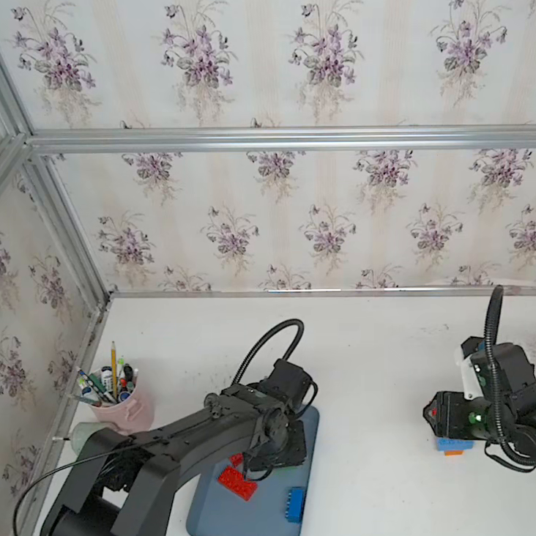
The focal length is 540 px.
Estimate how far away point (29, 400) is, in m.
1.006
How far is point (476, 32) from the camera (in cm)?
87.3
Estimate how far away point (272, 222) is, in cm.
113.8
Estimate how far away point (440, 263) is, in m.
1.250
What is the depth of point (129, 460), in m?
0.516
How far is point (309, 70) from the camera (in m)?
0.916
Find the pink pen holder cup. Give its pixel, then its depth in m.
(119, 413), 0.927 m
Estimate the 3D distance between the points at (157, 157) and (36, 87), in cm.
21.7
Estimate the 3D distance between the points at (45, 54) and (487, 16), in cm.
71.7
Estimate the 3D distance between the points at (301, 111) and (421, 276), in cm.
47.1
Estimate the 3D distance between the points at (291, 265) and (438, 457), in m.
0.547
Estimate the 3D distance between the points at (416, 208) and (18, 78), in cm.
75.5
